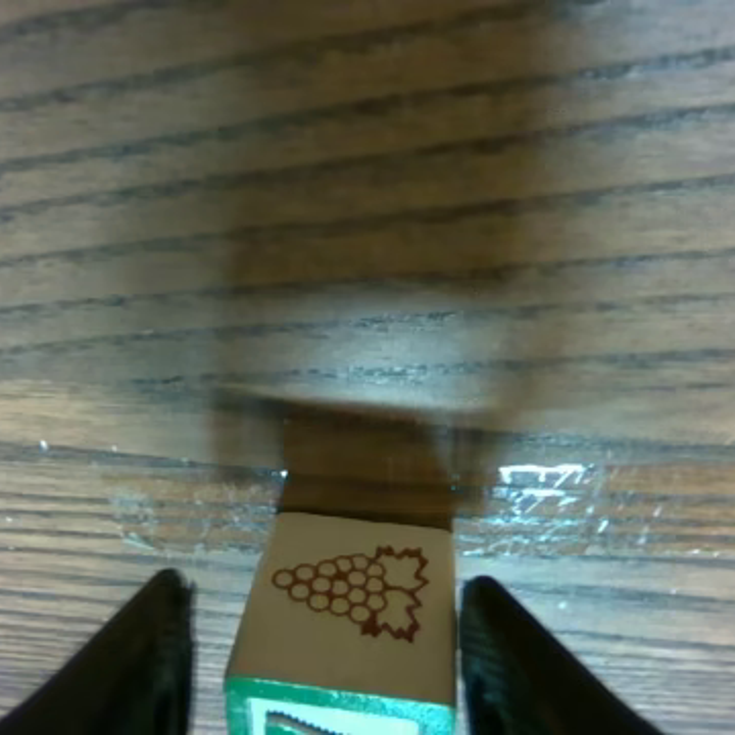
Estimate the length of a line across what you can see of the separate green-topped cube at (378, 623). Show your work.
Physical size ≈ 2.9 cm
Opposite edges: (241, 623), (454, 623)
Size in pixels = 454 − 241 = 213 px
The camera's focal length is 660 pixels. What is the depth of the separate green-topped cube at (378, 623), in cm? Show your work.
Depth = focal length × physical size ÷ size in pixels = 660 × 2.9 ÷ 213 = 9.0 cm
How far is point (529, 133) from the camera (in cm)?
7.7
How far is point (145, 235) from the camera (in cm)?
8.9
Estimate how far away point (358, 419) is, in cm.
9.9
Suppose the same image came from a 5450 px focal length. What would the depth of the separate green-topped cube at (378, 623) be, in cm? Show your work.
Depth = focal length × physical size ÷ size in pixels = 5450 × 2.9 ÷ 213 = 74.2 cm
